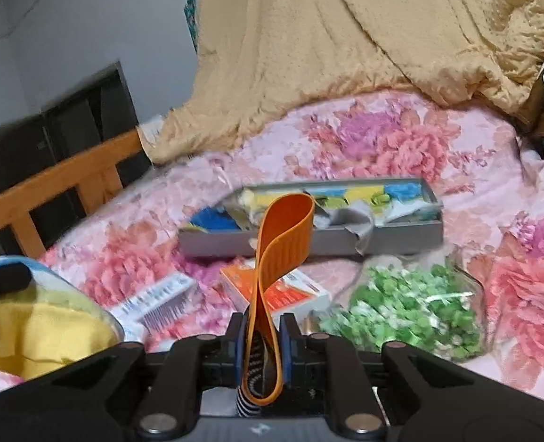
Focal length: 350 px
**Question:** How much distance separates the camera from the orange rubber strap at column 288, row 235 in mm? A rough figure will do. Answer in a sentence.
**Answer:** In camera coordinates, the orange rubber strap at column 288, row 235 has a depth of 151 millimeters.

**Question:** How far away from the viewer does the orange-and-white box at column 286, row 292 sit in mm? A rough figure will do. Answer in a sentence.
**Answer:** Along the camera's viewing axis, the orange-and-white box at column 286, row 292 is 346 millimeters out.

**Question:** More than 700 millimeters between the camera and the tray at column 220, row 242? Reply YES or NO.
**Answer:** NO.

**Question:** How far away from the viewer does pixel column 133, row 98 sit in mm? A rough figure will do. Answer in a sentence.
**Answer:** The distance from the camera to pixel column 133, row 98 is 1577 millimeters.

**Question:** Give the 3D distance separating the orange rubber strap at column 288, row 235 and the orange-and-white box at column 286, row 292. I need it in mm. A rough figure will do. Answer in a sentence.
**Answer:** The vector from the orange rubber strap at column 288, row 235 to the orange-and-white box at column 286, row 292 has a length of 206 millimeters.

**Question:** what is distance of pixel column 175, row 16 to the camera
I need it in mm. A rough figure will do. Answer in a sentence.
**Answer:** The camera depth at pixel column 175, row 16 is 1286 millimeters.

